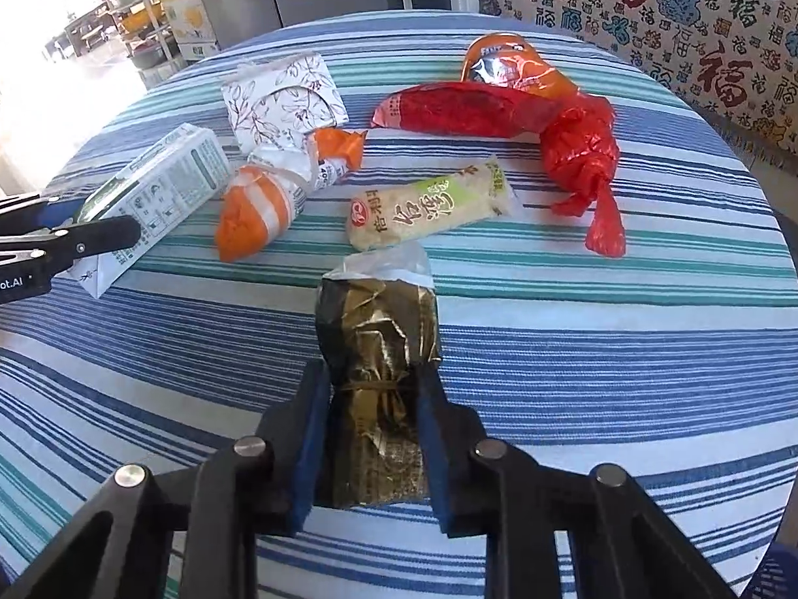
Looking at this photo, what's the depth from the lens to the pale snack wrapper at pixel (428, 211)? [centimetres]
19.7 centimetres
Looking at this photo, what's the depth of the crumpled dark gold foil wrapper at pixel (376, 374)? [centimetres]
11.6 centimetres
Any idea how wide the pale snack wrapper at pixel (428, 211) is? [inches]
1.1 inches
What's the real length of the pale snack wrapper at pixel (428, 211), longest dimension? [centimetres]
8.9 centimetres
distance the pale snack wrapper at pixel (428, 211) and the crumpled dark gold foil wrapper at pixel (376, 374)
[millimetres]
104 millimetres
